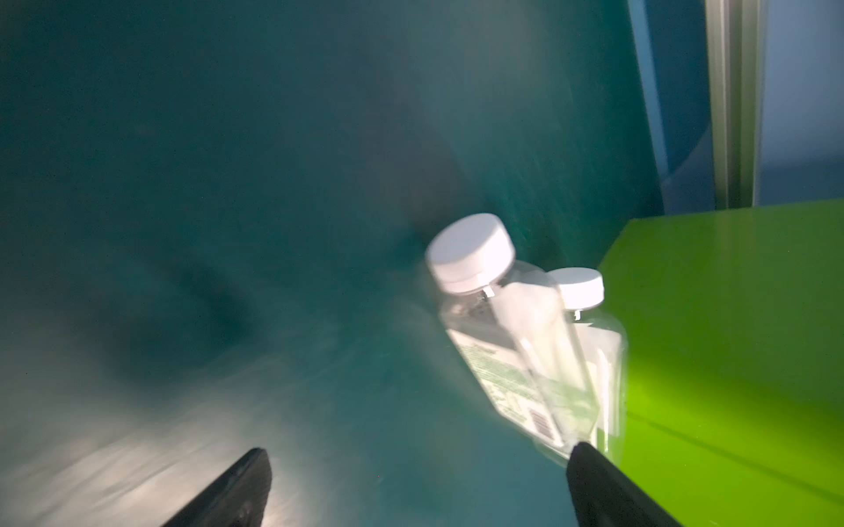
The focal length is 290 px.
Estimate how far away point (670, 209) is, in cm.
38.6
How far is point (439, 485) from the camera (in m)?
0.207
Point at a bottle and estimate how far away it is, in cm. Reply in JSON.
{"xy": [514, 337], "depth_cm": 15.0}
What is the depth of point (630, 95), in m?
0.300
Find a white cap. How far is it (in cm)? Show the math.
Pixel: (470, 253)
Edge pixels: (432, 274), (508, 234)
Span in pixels = sqrt((508 - 432)^2 + (274 - 234)^2) = 86 px
Actual span: about 4.2 cm
Distance = focal length * actual span / span in pixels = 290 * 4.2 / 86 = 14.2 cm
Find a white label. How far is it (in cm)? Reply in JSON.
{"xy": [496, 365], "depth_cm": 16.6}
